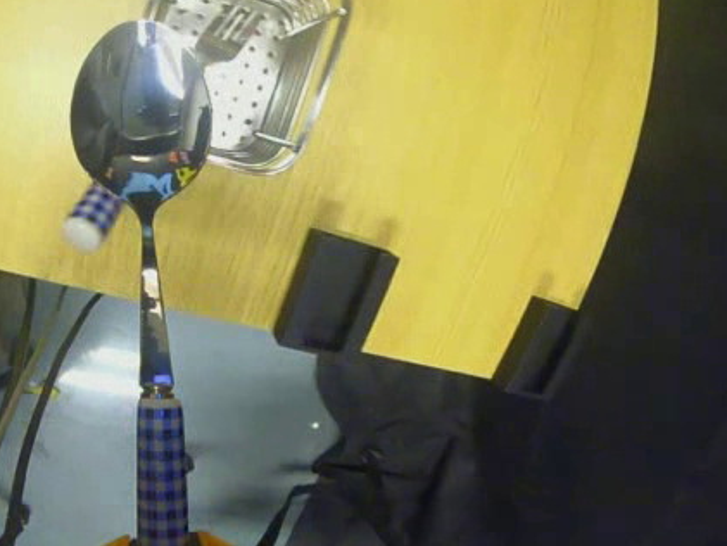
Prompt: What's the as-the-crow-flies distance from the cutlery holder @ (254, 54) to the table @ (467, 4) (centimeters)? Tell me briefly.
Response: Estimated: 14.5 cm.

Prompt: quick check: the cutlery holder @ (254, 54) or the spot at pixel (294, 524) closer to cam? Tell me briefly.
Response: Closer: the cutlery holder @ (254, 54)

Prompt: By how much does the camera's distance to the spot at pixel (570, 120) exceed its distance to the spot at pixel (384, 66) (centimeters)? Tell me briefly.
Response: About 4.9 cm further away.

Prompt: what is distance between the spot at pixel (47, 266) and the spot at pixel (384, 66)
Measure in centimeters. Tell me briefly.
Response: The distance is about 23.8 cm.

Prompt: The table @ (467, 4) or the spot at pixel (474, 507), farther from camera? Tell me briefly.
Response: The spot at pixel (474, 507) is the more distant one.

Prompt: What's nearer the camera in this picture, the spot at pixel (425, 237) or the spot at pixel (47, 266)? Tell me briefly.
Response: Pretty sure it's the spot at pixel (47, 266).

